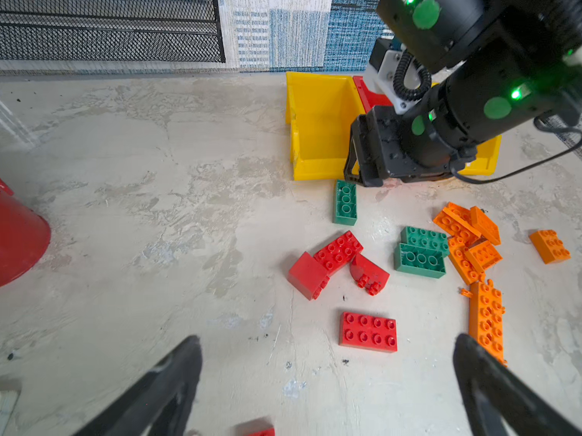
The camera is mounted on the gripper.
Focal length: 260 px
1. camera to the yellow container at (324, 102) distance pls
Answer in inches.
19.3 in
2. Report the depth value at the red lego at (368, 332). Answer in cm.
29.4 cm
